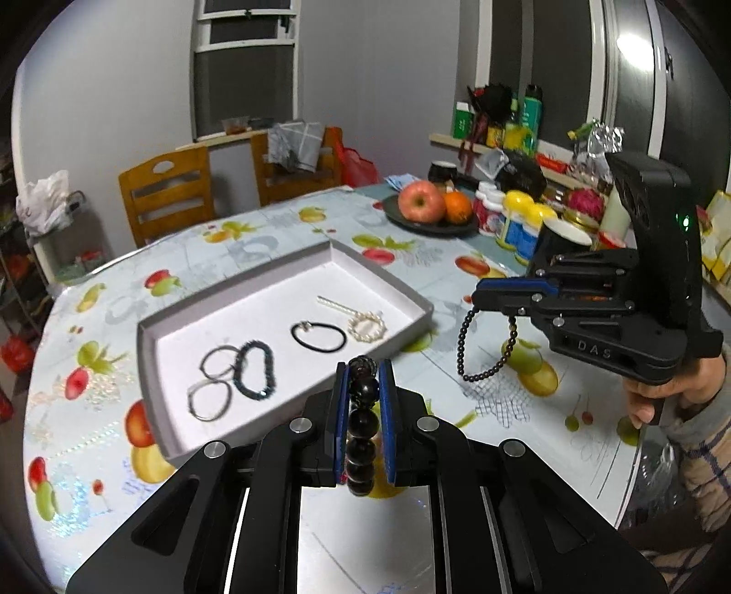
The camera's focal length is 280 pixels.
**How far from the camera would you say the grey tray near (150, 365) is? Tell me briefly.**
23.7 centimeters or so.

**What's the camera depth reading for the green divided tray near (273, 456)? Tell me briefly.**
I don't see any green divided tray in this image.

